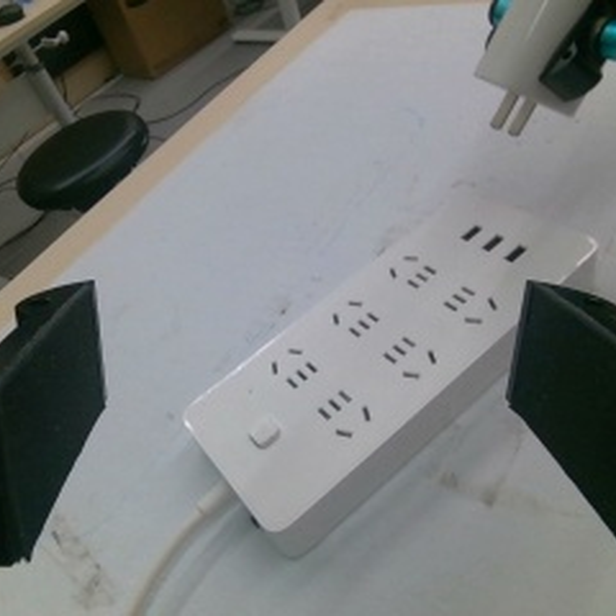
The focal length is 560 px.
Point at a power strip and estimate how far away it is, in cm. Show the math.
Position in the image: (329, 406)
Edges: (234, 489), (559, 229)
Apparent size = √((559 - 234)² + (489 - 229)²) = 416 px
True size ≈ 21.0 cm
Depth = focal length × true size / apparent size = 560 × 21.0 / 416 = 28.3 cm
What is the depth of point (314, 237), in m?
0.391
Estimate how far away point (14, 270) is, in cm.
181.8
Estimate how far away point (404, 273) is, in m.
0.301
